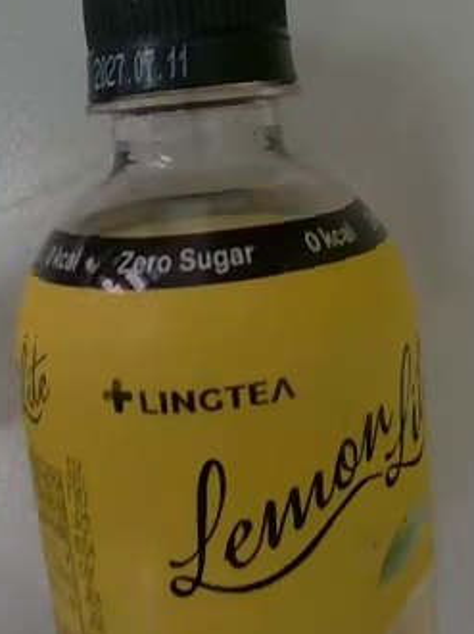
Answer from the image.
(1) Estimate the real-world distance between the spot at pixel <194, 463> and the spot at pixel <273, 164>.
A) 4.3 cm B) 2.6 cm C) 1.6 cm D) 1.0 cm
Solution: A) 4.3 cm
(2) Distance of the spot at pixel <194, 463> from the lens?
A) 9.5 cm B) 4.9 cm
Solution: A) 9.5 cm
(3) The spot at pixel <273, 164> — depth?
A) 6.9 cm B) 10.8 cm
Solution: B) 10.8 cm
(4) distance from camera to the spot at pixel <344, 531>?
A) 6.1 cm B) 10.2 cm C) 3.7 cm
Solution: B) 10.2 cm
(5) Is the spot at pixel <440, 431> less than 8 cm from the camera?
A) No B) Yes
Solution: A) No
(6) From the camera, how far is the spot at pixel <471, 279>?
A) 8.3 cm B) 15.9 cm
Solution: B) 15.9 cm
